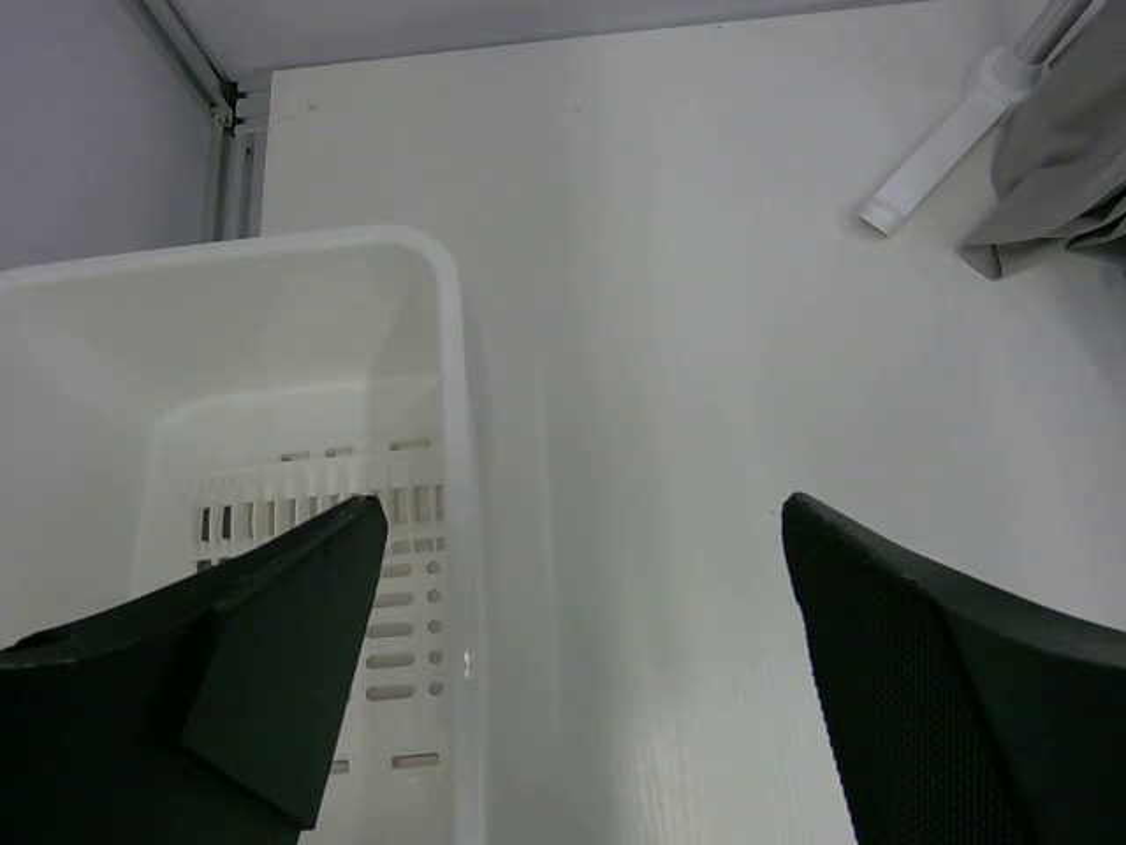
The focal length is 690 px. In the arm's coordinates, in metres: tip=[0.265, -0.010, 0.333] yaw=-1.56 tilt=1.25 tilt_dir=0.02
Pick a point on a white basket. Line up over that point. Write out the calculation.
White basket: pixel (449, 351)
Going straight down, the gripper lands at: (604, 632)
Error right in the image ≈ -0.069 m
Error up in the image ≈ 0.116 m
Image right, in the arm's axes = (cos(yaw), sin(yaw)) = (cos(-1.56), sin(-1.56)) = (0.011, -1.000)
Image up, in the arm's axes = (-sin(yaw), cos(yaw)) = (1.000, 0.011)
Move = error right × image right + error up × image up = -0.069 × (0.011, -1.000) + 0.116 × (1.000, 0.011) = (0.115, 0.070) m
Target = tip + move = (0.265, -0.010) + (0.115, 0.070) = (0.380, 0.060) m
Distance to move = √(0.115² + 0.070²) = 0.135 m
Lined up to begin with (within 0.02 m)? 0.135 ≥ 0.02, so no
